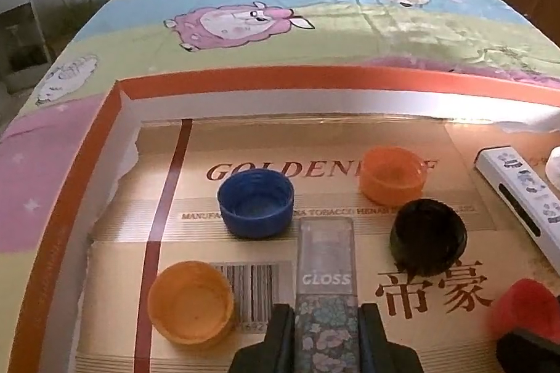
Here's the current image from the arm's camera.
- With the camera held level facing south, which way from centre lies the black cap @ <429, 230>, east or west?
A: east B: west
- B
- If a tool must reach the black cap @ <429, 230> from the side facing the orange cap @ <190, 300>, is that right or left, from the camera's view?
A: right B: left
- B
